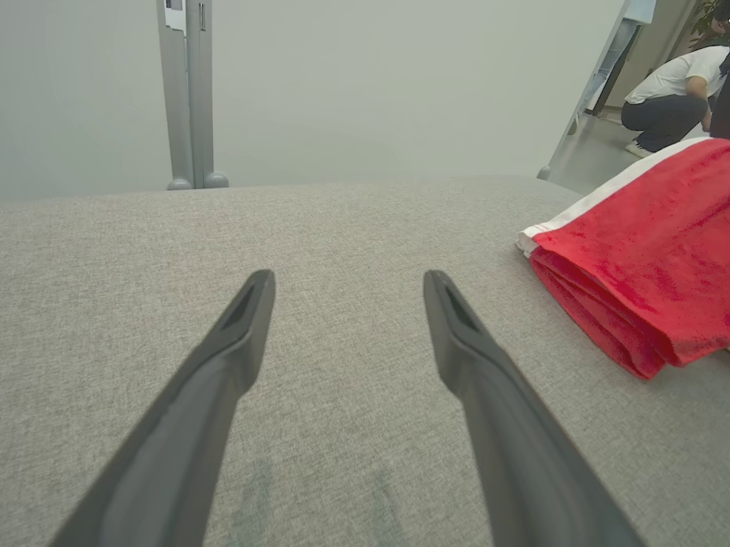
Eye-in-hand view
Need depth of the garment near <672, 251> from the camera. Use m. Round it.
0.26 meters.
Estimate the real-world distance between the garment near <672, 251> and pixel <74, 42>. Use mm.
Roughly 677 millimeters in a straight line.
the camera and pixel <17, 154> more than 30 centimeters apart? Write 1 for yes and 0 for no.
1
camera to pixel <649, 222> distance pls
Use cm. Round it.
Somewhere near 27 centimeters.
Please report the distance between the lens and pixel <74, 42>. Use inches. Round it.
About 17 inches.
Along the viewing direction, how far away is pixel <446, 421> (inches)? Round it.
Maybe 7 inches.
